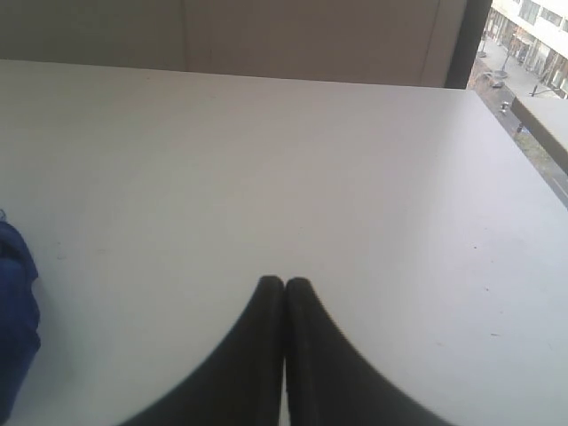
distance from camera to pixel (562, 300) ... 34.0cm.
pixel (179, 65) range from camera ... 78.4cm.
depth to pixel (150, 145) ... 51.7cm.
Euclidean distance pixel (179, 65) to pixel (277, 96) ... 23.0cm.
